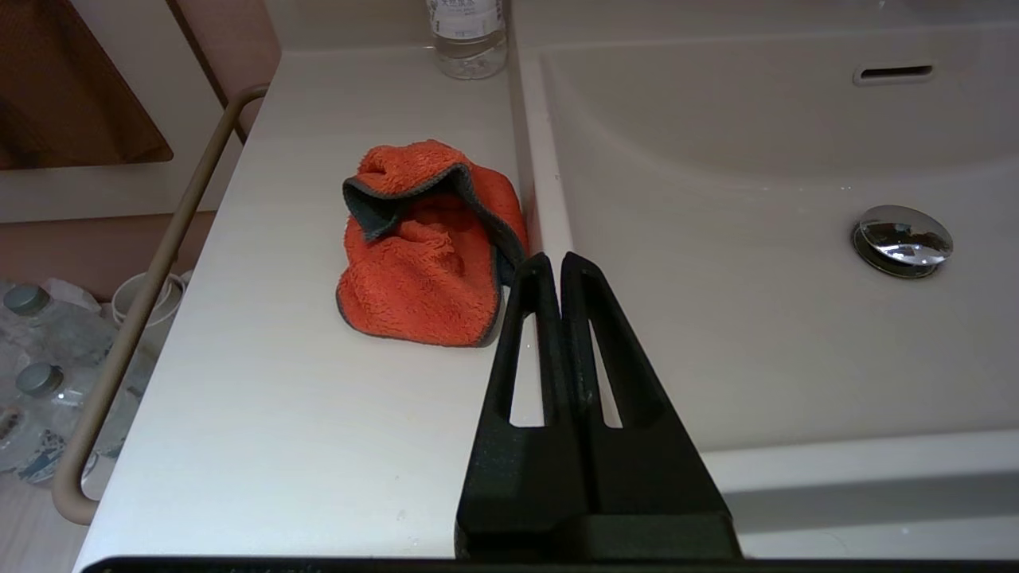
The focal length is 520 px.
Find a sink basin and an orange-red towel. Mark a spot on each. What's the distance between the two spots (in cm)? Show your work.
Sink basin: at (720, 146), depth ~ 43.8 cm
Orange-red towel: at (436, 233), depth ~ 28.9 cm
Gap in the image plane ~ 23.9 cm
Depth gap = 43.8 - 28.9 = 14.9 cm
Total distance = sqrt(gap in the image plane**2 + depth gap**2) = sqrt(23.9**2 + 14.9**2) = 28.2 cm
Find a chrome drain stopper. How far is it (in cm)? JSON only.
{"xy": [900, 239], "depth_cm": 40.5}
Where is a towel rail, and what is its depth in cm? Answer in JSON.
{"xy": [76, 506], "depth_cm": 26.6}
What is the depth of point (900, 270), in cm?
39.7
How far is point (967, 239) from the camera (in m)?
0.416
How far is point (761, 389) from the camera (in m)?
0.330
